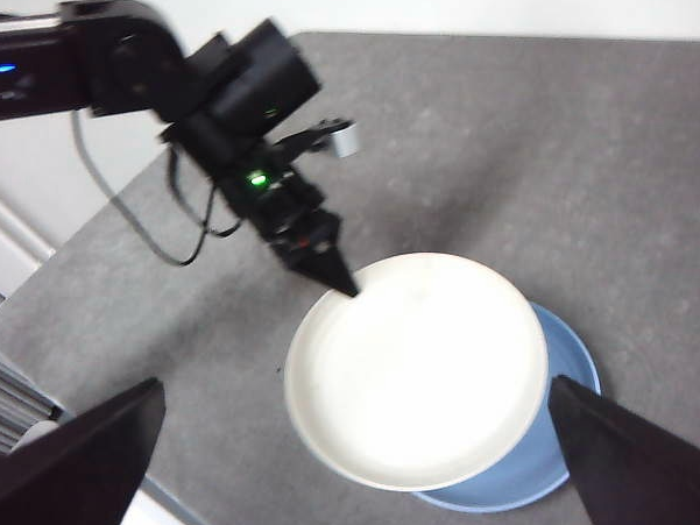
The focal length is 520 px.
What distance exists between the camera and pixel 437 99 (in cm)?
75.1

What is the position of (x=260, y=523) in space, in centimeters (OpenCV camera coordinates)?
(-7.8, 22.8, 45.9)

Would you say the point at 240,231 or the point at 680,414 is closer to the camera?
the point at 680,414

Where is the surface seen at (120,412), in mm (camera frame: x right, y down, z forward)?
(-45, 29, 104)

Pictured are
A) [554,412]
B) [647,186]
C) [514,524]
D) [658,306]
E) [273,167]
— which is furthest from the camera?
[647,186]

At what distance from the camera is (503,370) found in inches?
14.97

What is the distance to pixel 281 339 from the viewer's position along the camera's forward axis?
57.4cm

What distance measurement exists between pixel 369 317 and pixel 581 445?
0.335 metres

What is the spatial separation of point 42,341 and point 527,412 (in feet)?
2.036

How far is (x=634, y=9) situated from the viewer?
68.0cm

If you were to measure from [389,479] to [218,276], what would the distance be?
1.265ft

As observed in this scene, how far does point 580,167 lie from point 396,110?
284 mm

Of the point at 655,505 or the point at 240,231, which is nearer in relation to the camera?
the point at 655,505

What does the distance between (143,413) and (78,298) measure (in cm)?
69.3

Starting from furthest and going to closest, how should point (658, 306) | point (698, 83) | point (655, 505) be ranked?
point (698, 83)
point (658, 306)
point (655, 505)

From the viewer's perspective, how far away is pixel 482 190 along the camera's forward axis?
0.616 meters

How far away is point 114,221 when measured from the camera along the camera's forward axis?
0.812m

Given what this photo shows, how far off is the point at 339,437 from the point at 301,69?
26.1cm

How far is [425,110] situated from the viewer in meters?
0.744

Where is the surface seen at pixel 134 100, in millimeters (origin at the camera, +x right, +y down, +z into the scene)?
(-131, -98, 323)

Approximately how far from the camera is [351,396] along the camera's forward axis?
409mm

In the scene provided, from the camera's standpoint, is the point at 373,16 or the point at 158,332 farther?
the point at 373,16

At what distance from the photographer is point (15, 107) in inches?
11.72
